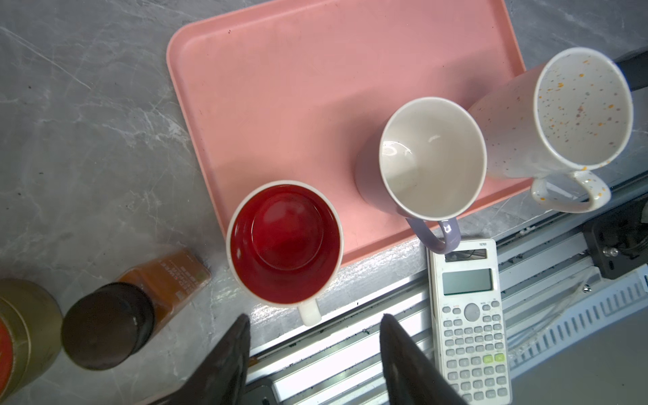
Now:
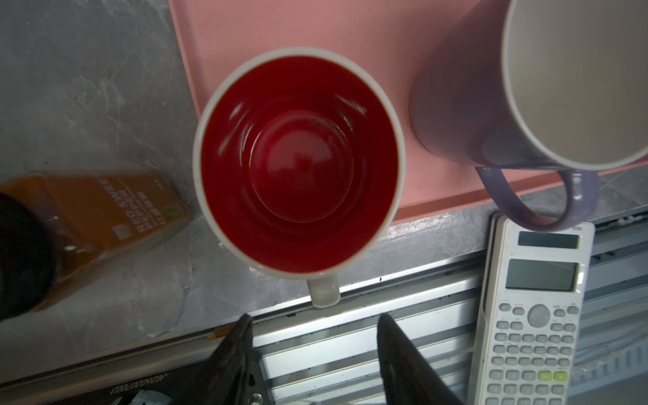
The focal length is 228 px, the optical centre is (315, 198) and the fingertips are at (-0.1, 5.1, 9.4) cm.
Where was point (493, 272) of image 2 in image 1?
[434, 285]
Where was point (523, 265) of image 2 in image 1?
[452, 276]
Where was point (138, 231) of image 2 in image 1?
[187, 293]
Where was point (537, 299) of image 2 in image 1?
[468, 300]
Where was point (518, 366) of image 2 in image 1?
[466, 354]
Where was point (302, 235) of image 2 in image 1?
[293, 279]
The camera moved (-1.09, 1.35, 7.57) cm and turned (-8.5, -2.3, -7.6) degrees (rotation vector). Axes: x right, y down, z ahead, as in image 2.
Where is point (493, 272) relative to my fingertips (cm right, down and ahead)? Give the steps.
Match in image 1: (434, 285)
Lens distortion: small
Corrected for the turn = (434, 285) rotated by (8.5, 2.3, 7.6) degrees = (430, 264)
Disparity in x = 430 - 493 = -63 px
Pixels from centre = 430 - 315 = 115 px
Depth = (focal length * move right - pixels from centre * move ahead) / disparity = (228 * (-1.09) - 115 * 7.57) / (-63) = (-248.52 - 870.55) / (-63) = -1119.07 / (-63) = 17.8 cm
Right of the camera ~ 14.0 cm
Down from the camera ~ 5.5 cm
Offset = (right, down, depth) - fingertips = (14.0, 5.5, 17.8) - (-0.1, 5.1, 9.4) = (14.1, 0.4, 8.4) cm
Between the fingers? no
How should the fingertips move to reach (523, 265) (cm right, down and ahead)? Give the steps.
Match in image 1: (452, 276)
Lens distortion: small
Corrected for the turn = (452, 276) rotated by (8.5, 2.3, 7.6) degrees = (449, 259)
Disparity in x = 449 - 523 = -74 px
Pixels from centre = 449 - 315 = 134 px
Depth = (focal length * move right - pixels from centre * move ahead) / disparity = (228 * (-1.09) - 134 * 7.57) / (-74) = (-248.52 - 1014.38) / (-74) = -1262.9 / (-74) = 17.1 cm
Right of the camera ~ 15.7 cm
Down from the camera ~ 4.7 cm
Offset = (right, down, depth) - fingertips = (15.7, 4.7, 17.1) - (-0.1, 5.1, 9.4) = (15.8, -0.4, 7.7) cm
Between the fingers? no
